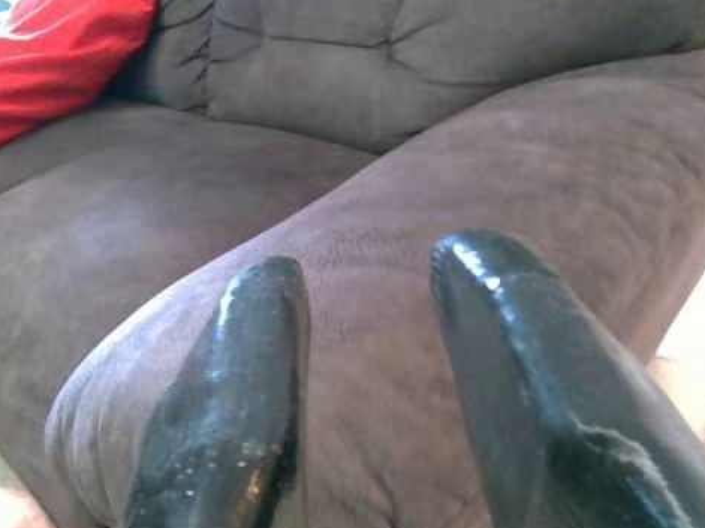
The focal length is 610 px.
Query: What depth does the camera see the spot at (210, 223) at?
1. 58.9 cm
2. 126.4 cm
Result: 1
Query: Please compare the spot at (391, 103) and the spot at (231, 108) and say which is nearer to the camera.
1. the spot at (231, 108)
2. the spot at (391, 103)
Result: 2
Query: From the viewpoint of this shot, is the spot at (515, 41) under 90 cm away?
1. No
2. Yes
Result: 2
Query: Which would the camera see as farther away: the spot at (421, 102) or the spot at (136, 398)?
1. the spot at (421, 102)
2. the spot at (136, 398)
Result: 1
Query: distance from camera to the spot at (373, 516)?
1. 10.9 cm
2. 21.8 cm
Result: 2
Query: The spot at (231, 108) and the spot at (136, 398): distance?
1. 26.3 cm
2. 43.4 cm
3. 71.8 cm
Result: 3
